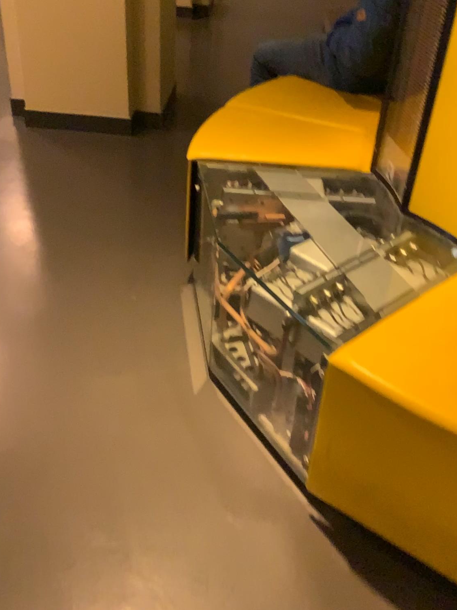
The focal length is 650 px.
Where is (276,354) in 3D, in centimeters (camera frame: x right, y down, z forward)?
(12, 12, 165)

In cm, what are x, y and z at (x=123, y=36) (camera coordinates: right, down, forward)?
(-51, -130, 312)

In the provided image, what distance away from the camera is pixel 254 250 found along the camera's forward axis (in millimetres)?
1844

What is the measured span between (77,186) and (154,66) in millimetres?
807

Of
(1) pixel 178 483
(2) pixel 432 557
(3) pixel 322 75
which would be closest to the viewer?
(2) pixel 432 557

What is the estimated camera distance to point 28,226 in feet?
8.67

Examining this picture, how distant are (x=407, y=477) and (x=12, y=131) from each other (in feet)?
9.37

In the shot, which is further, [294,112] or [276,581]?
[294,112]

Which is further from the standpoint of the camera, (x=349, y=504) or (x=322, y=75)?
(x=322, y=75)

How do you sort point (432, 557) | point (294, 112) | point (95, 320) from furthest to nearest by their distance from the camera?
point (294, 112)
point (95, 320)
point (432, 557)

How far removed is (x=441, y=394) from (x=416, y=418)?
0.24ft

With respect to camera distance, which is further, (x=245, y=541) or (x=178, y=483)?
(x=178, y=483)

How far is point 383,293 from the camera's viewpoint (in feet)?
5.24

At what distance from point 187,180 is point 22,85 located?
63.3 inches

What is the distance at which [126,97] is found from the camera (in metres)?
3.30

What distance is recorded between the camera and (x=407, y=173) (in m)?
1.89

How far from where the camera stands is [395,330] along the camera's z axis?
1410 mm

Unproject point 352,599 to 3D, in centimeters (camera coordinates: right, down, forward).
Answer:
(27, 64, 145)

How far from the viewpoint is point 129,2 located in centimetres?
304

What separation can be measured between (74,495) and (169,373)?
504mm

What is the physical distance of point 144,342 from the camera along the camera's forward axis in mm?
2105

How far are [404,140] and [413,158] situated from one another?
0.46 ft

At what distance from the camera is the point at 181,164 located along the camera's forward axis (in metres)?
3.19
